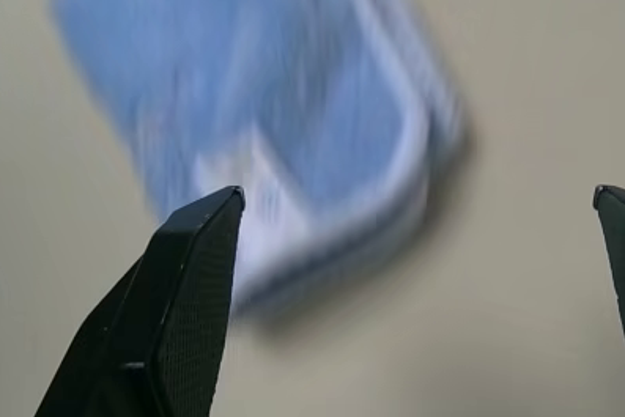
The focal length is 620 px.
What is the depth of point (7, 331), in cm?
25.2
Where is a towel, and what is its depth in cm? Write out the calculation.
Position in the image: (257, 132)
Endpoints: (141, 174), (412, 7)
Apparent span = √((412 - 141)² + (174 - 7)²) = 318 px
Real span ≈ 13.8 cm
Depth = focal length · real span / apparent span = 620 · 13.8 / 318 = 26.9 cm
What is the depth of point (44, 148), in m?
0.279
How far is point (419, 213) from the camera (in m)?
0.253
